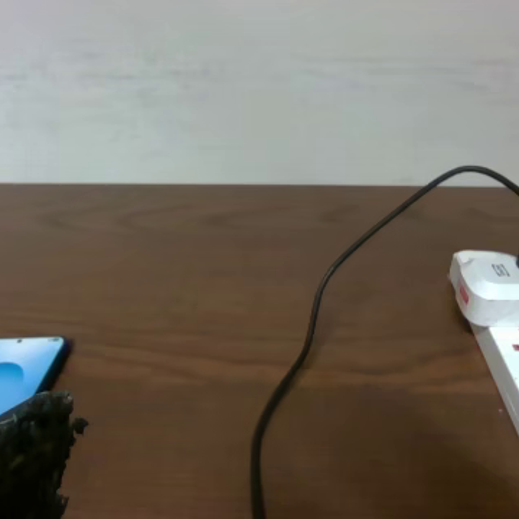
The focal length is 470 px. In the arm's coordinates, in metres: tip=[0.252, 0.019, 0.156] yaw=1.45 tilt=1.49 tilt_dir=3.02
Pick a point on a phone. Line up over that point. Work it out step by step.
Phone: at (9, 368)
Going straight down, the gripper lands: below the image
Gap right in the image ≈ -0.198 m
Gap up in the image ≈ 0.182 m
Image right, in the arm's axes = (cos(yaw), sin(yaw)) = (cos(1.45), sin(1.45)) = (0.121, 0.993)
Image up, in the arm's axes = (-sin(yaw), cos(yaw)) = (-0.993, 0.121)
Move = gap right · image right + gap up · image up = -0.198 · (0.121, 0.993) + 0.182 · (-0.993, 0.121) = (-0.205, -0.175) m
Target = tip + move = (0.252, 0.019) + (-0.205, -0.175) = (0.047, -0.156) m
Length of the move = √((-0.205)² + (-0.175)²) = 0.270 m
Lined up before moving (within 0.02 m)? 0.270 ≥ 0.02, so no
